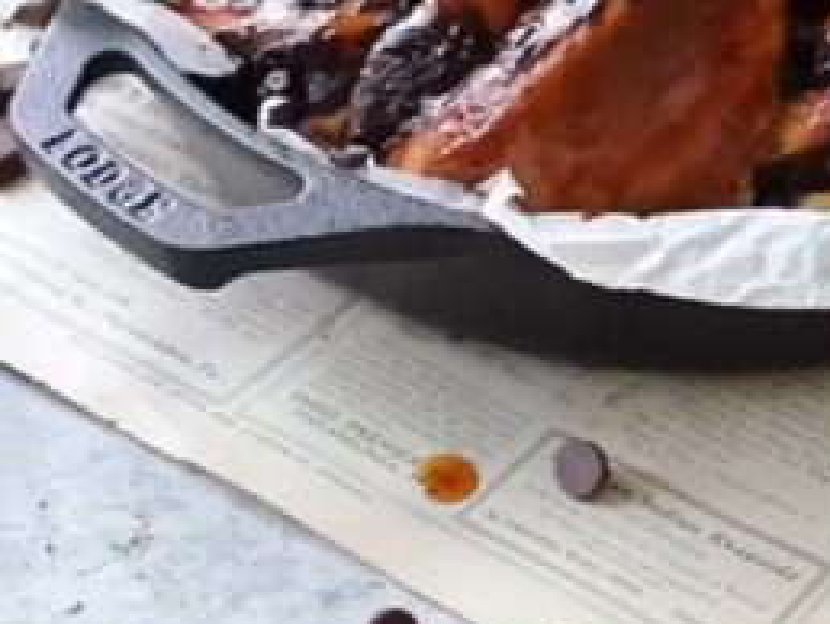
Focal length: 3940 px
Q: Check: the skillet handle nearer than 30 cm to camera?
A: no
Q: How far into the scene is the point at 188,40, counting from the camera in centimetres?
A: Maybe 79.5 cm.
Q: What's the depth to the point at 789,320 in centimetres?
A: It's roughly 76.1 cm from the lens.
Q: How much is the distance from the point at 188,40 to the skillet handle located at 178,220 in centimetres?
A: My estimate is 6.0 cm.
